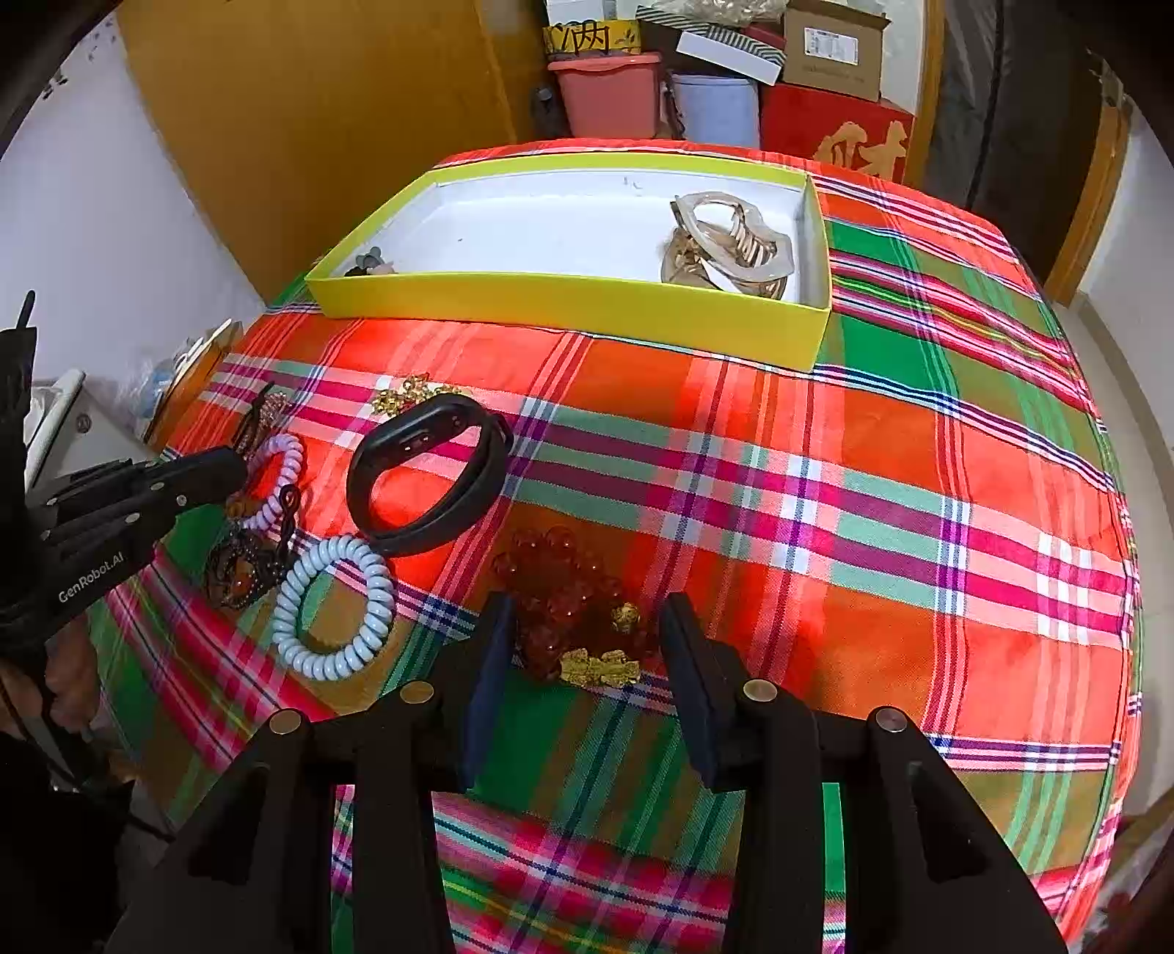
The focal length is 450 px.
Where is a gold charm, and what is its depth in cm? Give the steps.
Location: (613, 671)
Endpoints: (560, 667), (639, 669)
Apparent span = sqrt((639 - 560)**2 + (669 - 667)**2) = 79 px
Physical span ~ 2.1 cm
Depth = focal length * physical span / apparent span = 450 * 2.1 / 79 = 12.0 cm
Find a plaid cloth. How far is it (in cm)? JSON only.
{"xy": [902, 525], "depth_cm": 12.8}
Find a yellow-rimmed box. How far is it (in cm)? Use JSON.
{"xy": [552, 240], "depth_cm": 23.6}
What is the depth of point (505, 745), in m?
0.12
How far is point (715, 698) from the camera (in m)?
0.08
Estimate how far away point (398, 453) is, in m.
0.17
